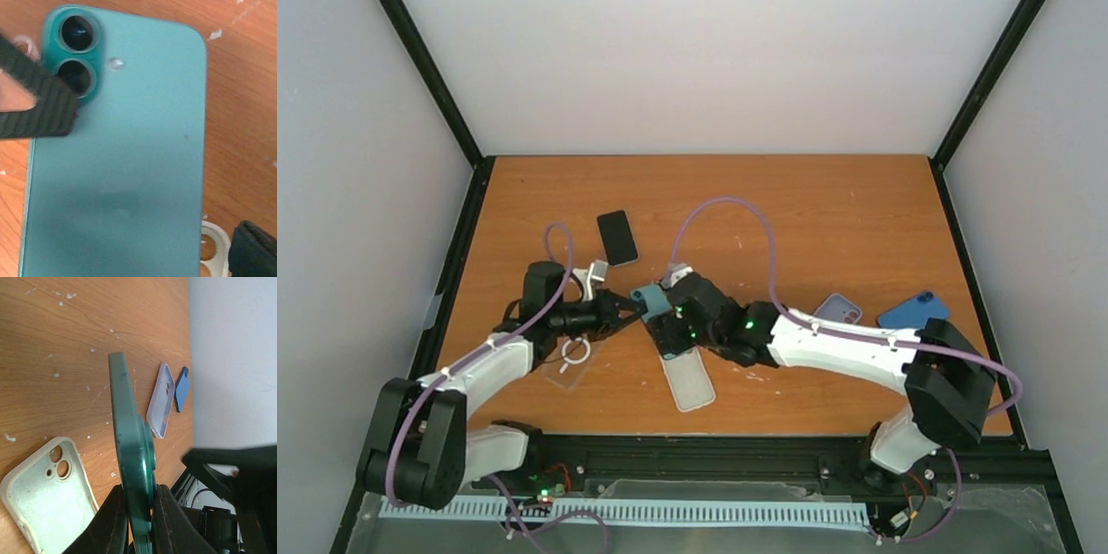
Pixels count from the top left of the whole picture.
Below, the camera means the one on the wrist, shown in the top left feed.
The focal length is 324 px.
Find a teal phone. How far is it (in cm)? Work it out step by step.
Location: (112, 196)
Opposite edges: (29, 161), (203, 169)
Span in the image = sqrt((203 - 29)^2 + (169 - 161)^2) = 174 px
Physical span ≈ 6.7 cm
Depth = focal length * physical span / span in the image = 324 * 6.7 / 174 = 12.5 cm
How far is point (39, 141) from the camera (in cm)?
11.5
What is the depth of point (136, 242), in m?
0.118
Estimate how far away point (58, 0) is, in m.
0.302
